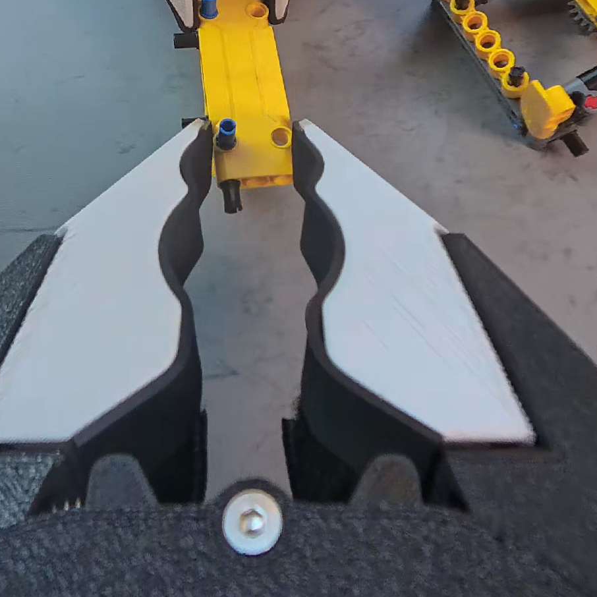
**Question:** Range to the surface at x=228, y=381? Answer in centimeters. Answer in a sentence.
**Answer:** The distance between the lens and the surface at x=228, y=381 is 17.5 centimeters.

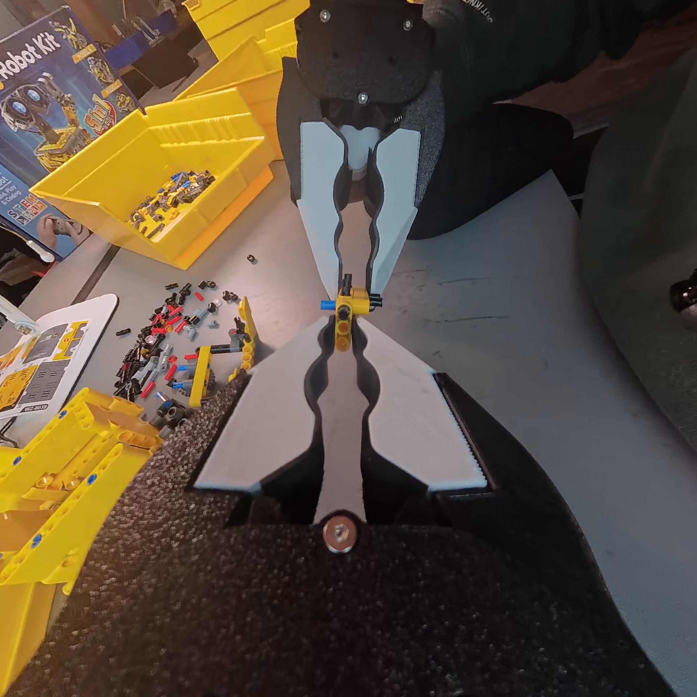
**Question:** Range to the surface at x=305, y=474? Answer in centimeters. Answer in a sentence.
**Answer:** The distance between the lens and the surface at x=305, y=474 is 7.0 centimeters.

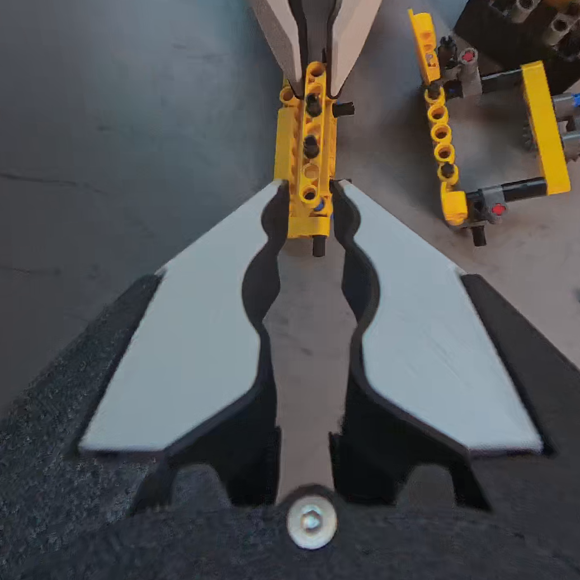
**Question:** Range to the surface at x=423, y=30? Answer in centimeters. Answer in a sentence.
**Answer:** The distance between the lens and the surface at x=423, y=30 is 15.0 centimeters.

